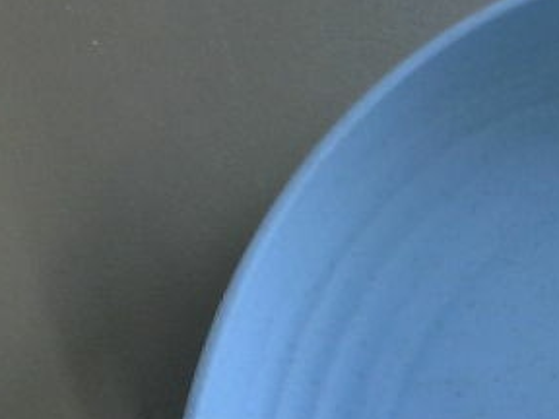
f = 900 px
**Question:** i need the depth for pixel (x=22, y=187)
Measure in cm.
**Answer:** about 17.6 centimetres

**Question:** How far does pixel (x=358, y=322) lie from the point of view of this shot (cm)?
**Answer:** about 18.2 centimetres

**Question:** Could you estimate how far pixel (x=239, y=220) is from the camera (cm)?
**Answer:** about 18.6 centimetres

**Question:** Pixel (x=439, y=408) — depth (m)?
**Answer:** about 0.189 metres

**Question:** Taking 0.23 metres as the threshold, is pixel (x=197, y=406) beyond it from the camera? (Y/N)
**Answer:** N

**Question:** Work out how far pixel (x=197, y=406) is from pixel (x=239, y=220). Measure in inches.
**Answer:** about 1.6 inches

